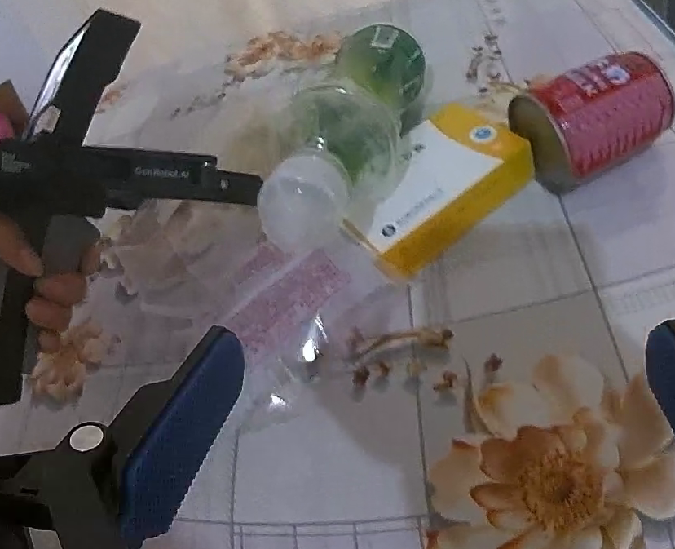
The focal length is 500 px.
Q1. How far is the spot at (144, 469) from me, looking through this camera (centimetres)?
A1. 7.7 cm

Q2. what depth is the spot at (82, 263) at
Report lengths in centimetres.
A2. 21.3 cm

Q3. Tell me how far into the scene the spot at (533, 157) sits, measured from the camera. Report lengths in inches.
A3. 10.9 in

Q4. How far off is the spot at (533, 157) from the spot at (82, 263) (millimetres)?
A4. 256 mm

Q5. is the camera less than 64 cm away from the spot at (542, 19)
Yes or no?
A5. yes

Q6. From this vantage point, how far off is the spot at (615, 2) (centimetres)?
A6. 38.3 cm

